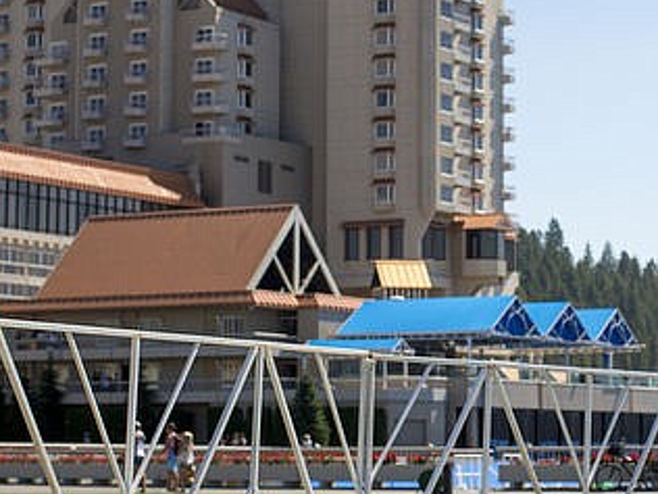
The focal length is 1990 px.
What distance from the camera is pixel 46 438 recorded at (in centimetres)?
889

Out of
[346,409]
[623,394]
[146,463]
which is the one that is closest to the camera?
[146,463]

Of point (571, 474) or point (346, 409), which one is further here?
point (346, 409)

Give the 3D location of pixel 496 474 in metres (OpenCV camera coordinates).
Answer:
(1.13, 1.53, 13.33)

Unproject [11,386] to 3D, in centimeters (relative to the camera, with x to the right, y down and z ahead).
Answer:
(-132, 58, 838)

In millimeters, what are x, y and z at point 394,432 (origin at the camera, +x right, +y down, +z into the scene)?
(365, 1032, 11066)

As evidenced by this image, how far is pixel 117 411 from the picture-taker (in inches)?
421

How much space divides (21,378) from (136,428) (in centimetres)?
57

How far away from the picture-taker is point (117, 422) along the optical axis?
400 inches

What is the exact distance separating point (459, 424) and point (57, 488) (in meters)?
3.18

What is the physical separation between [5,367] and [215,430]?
1.48m

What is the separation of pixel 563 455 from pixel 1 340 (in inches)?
280

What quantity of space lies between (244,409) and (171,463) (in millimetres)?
9432

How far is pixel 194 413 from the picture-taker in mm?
20775

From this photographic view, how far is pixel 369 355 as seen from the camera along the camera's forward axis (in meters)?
9.81

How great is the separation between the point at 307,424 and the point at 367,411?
2.04 metres

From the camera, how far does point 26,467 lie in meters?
13.0

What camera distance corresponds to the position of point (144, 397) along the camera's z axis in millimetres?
13515

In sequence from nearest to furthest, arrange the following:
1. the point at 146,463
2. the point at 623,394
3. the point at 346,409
the point at 146,463, the point at 623,394, the point at 346,409

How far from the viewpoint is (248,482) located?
9259mm

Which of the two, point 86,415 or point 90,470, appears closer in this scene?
point 86,415

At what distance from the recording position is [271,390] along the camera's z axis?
9.74 meters
